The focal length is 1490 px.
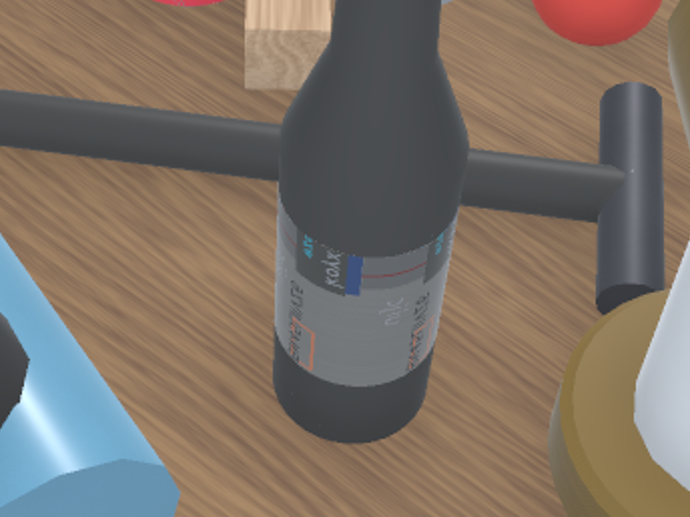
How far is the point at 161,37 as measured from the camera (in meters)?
0.691

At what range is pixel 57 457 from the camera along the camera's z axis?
34.4 cm

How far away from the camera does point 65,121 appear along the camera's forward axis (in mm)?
624

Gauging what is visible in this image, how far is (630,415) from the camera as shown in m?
0.537

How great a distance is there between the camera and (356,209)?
0.455 meters

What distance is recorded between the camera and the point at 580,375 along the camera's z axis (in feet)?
1.793

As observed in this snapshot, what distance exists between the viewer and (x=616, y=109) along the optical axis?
644 millimetres
